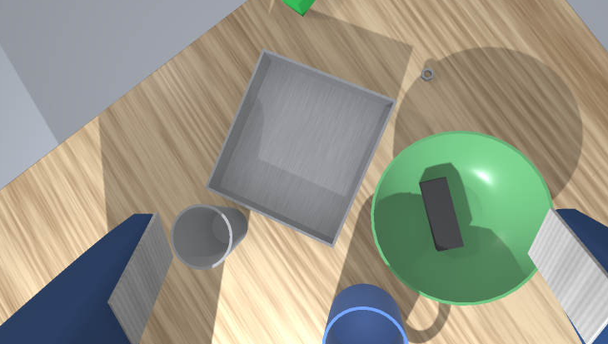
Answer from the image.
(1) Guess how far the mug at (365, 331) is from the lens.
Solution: From the lens, the mug at (365, 331) is about 0.423 m away.
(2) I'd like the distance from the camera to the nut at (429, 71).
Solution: Looking through the camera, the nut at (429, 71) is about 0.415 m away.
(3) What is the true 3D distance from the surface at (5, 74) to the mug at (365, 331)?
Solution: Measured in 3D, the distance from the surface at (5, 74) to the mug at (365, 331) is 1.510 m.
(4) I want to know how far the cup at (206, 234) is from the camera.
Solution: The camera is separated from the cup at (206, 234) by 0.441 m.
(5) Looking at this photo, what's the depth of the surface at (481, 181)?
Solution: The surface at (481, 181) appears at a camera distance of 0.400 m.
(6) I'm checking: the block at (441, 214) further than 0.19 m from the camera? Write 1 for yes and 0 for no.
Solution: 1
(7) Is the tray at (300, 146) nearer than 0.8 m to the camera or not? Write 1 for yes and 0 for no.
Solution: 1
